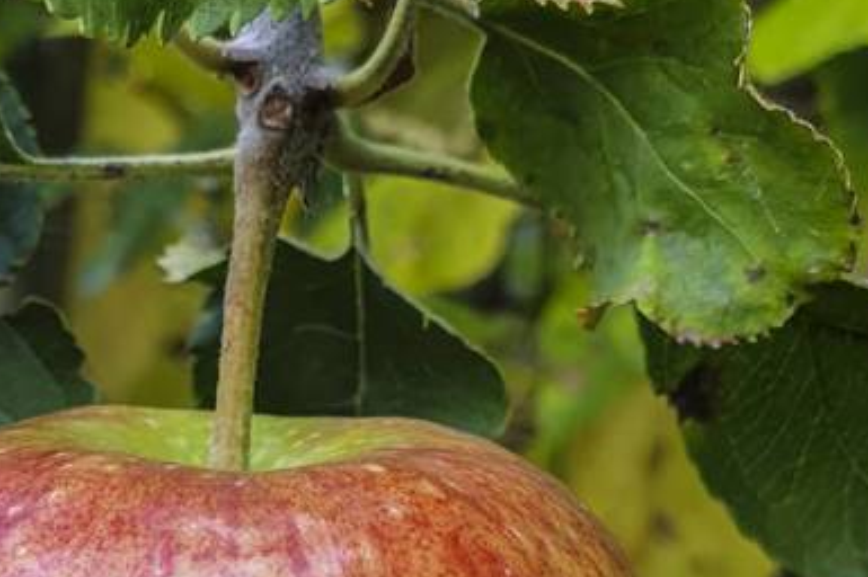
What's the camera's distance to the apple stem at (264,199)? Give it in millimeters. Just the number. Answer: 229
